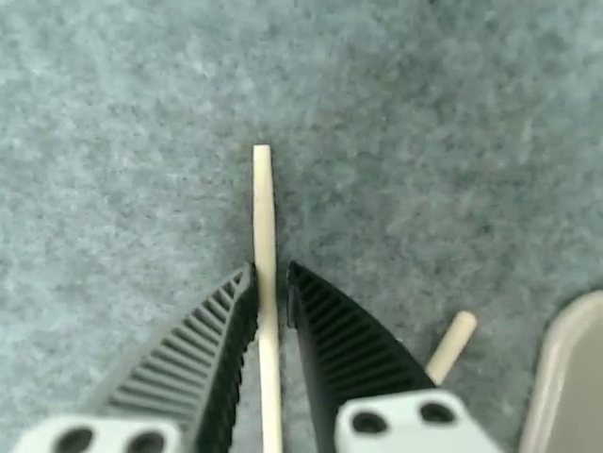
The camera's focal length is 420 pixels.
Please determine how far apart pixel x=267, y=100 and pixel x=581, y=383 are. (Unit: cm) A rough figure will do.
12 cm
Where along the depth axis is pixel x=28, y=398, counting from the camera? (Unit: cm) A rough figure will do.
13 cm
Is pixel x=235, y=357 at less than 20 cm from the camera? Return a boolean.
true
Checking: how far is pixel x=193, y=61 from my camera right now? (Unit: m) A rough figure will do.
0.11 m
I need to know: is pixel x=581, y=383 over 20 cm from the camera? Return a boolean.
false
